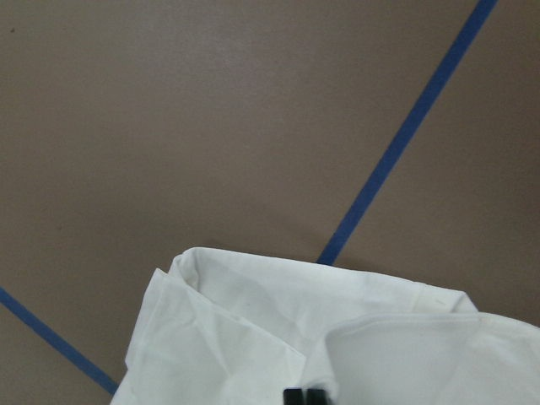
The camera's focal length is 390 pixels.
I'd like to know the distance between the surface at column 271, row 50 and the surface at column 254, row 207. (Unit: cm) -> It's about 11.5 centimetres.
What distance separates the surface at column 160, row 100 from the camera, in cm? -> I'd estimate 29.8 centimetres.
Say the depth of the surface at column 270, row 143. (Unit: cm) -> 27.6 centimetres from the camera.
